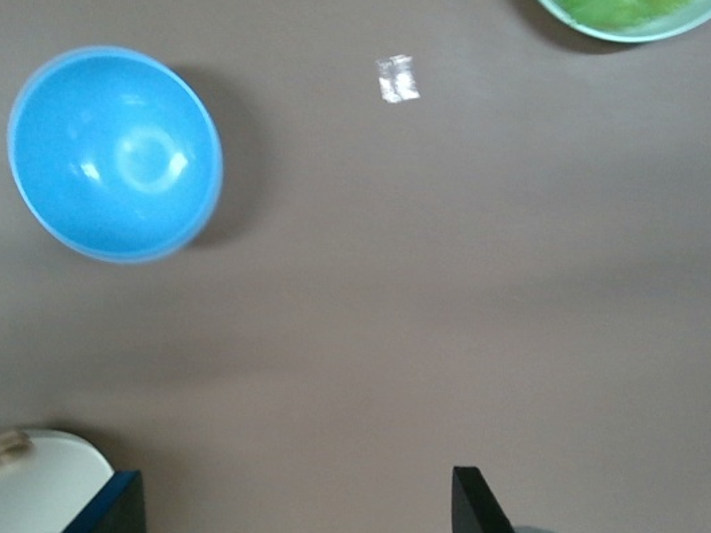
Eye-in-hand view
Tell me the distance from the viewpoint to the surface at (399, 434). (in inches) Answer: I'd estimate 17.7 inches.
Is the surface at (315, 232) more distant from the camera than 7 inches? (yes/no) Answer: Yes.
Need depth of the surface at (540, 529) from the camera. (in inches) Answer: About 19.0 inches.
